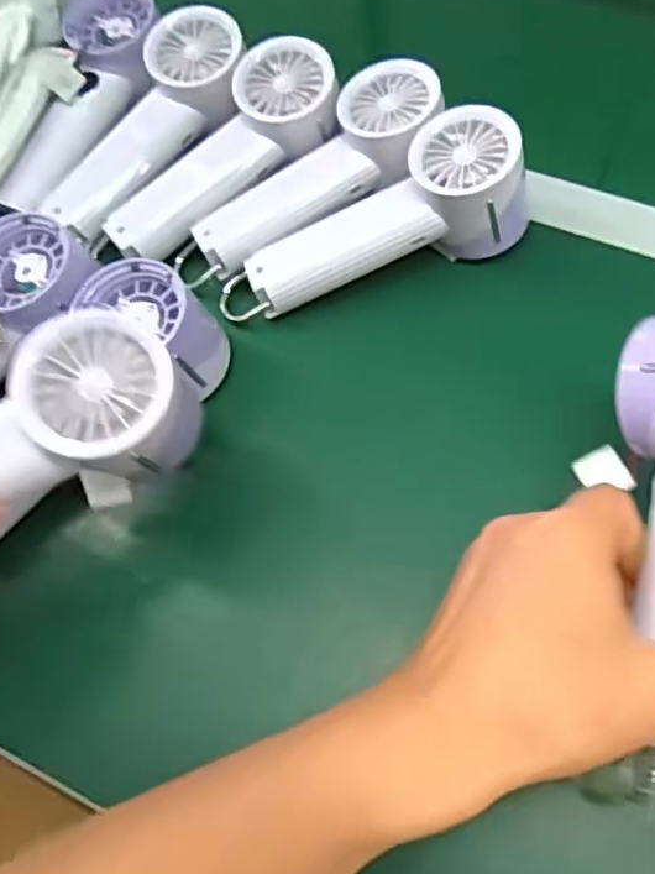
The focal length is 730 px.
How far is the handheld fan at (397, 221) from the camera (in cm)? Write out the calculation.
Endpoints: (221, 293), (528, 207)
Actual size ≈ 19.3 cm
Size in the image = √((528 - 221)² + (293 - 207)²) = 319 px
Distance from the camera = focal length × actual size / size in the image = 730 × 19.3 / 319 = 44.2 cm
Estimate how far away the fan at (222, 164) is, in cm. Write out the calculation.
Endpoints: (325, 49), (149, 259)
Actual size ≈ 17.0 cm
Size in the image = √((325 - 149)² + (259 - 49)²) = 274 px
Distance from the camera = focal length × actual size / size in the image = 730 × 17.0 / 274 = 45.3 cm
